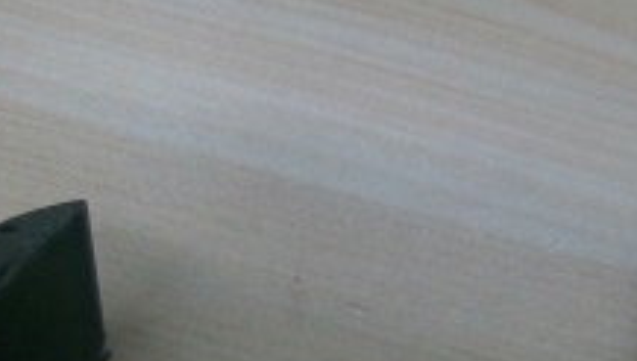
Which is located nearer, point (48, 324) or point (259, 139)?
point (48, 324)

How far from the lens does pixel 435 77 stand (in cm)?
11.9

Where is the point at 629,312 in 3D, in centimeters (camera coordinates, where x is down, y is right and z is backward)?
(2.1, 4.9, -9.7)

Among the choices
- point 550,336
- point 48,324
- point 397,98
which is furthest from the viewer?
point 397,98

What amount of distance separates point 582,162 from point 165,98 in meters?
0.076

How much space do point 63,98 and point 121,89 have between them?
1.1 centimetres

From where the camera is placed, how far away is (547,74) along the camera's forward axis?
11.8 cm

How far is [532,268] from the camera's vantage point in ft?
0.331

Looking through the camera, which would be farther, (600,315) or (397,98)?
(397,98)

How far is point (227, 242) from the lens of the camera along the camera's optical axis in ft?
0.345

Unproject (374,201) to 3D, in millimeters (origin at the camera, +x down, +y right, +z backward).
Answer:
(3, 10, -107)

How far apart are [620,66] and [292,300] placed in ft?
0.249

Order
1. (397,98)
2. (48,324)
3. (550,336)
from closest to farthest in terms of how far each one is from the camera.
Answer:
(48,324) → (550,336) → (397,98)

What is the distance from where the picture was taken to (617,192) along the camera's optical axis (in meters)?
0.106

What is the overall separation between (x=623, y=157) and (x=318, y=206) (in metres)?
0.054

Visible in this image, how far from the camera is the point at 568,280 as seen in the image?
0.326ft

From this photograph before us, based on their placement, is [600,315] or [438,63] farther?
[438,63]

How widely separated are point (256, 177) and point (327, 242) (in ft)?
0.056

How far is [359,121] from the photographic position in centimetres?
11.5

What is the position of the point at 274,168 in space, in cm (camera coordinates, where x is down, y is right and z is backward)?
(-0.2, -0.7, -11.1)

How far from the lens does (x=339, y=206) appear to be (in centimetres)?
10.7

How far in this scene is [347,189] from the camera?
109 millimetres

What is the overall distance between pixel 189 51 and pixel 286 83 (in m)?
0.020
